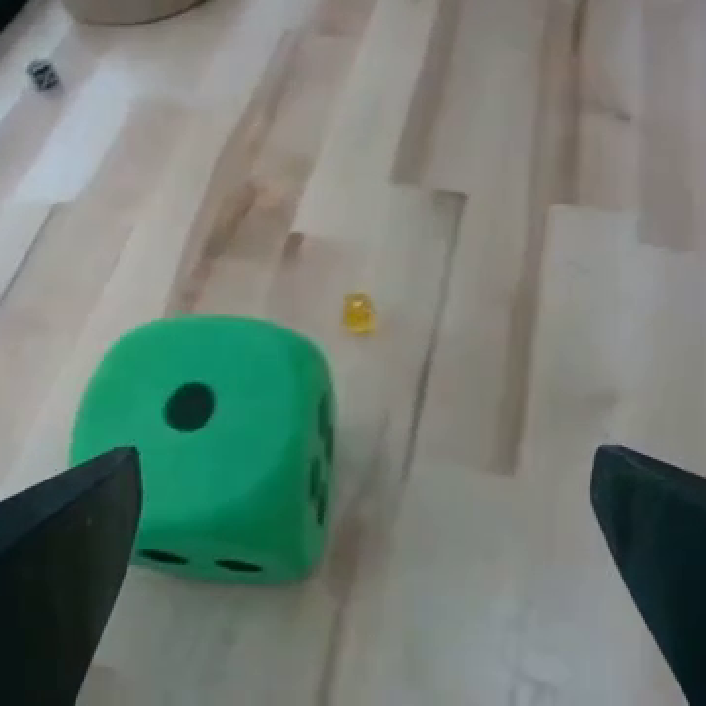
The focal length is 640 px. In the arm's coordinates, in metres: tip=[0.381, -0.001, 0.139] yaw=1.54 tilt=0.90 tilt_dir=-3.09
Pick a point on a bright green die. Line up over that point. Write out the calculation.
Bright green die: pixel (210, 393)
Spot straight below the gripper: (381, 617)
Gap right in the picture ≈ -0.052 m
Gap up in the picture ≈ 0.056 m
Picture right, in the arm's axes = (cos(yaw), sin(yaw)) = (cos(1.54), sin(1.54)) = (0.031, 1.000)
Picture up, in the arm's axes = (-sin(yaw), cos(yaw)) = (-1.000, 0.031)
Move = gap right × picture right + gap up × picture up = -0.052 × (0.031, 1.000) + 0.056 × (-1.000, 0.031) = (-0.058, -0.050) m
Target = tip + move = (0.381, -0.001) + (-0.058, -0.050) = (0.323, -0.051) m
Distance to move = √((-0.058)² + (-0.050)²) = 0.077 m
Already lined up (within 0.02 m)? 0.077 ≥ 0.02, so no
